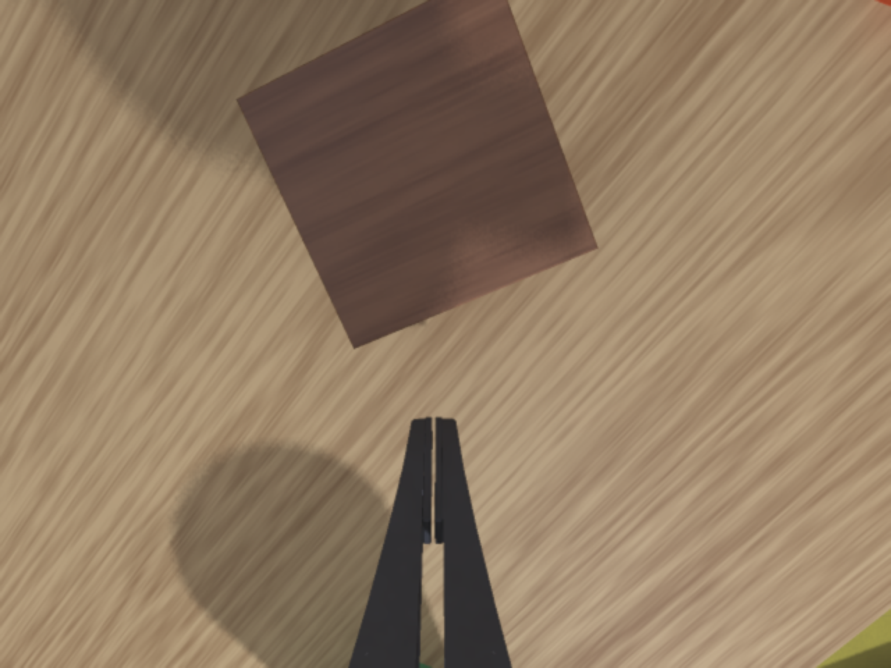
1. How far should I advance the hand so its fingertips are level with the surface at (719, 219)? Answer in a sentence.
I'd say 0.037 meters.
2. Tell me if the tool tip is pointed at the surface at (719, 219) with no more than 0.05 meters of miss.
no
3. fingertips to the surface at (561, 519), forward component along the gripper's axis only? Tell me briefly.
Still 0.009 meters.
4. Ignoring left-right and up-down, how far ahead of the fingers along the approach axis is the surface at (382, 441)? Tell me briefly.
Still 0.022 meters.
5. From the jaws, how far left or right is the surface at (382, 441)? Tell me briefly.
Looks like 0.017 meters to the left.
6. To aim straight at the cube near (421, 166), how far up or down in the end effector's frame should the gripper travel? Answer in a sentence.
Moving 0.067 meters up aligns it.
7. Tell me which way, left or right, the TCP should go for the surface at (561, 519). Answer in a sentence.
Pretty sure it's right.
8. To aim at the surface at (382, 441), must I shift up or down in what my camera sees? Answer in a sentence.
Move the hand down.
